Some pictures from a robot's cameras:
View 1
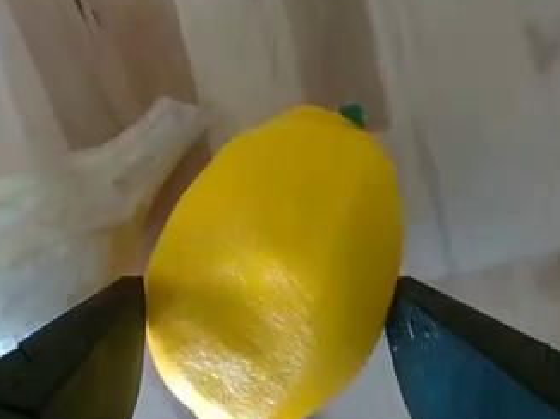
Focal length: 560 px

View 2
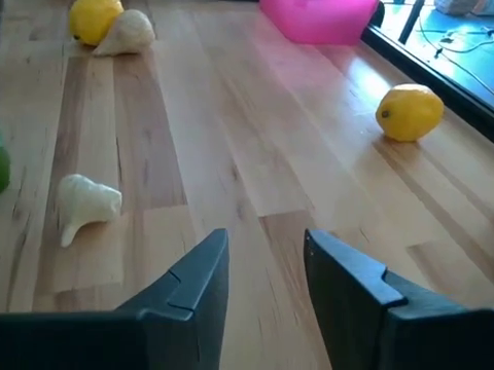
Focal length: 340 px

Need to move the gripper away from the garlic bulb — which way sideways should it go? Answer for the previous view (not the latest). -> right
